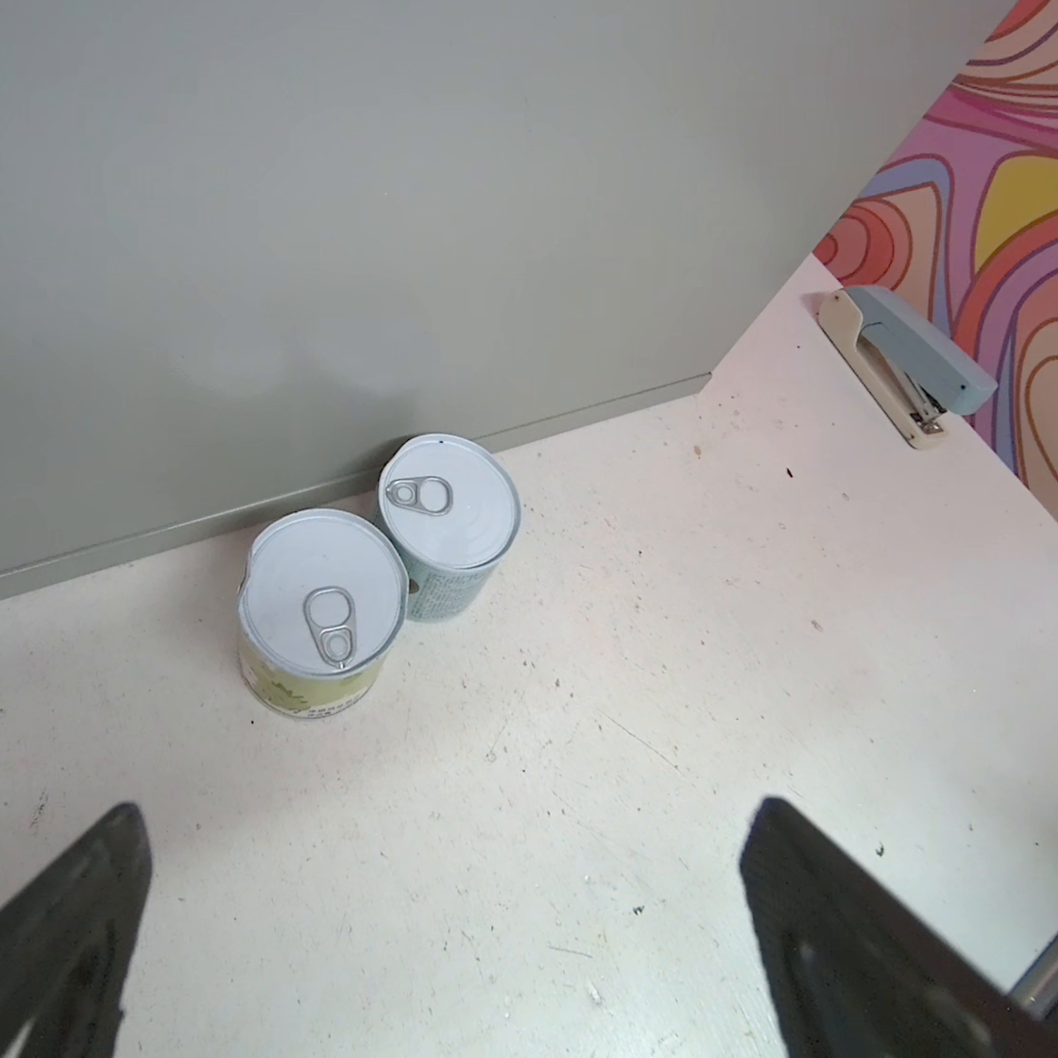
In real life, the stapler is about 0.131 metres long.
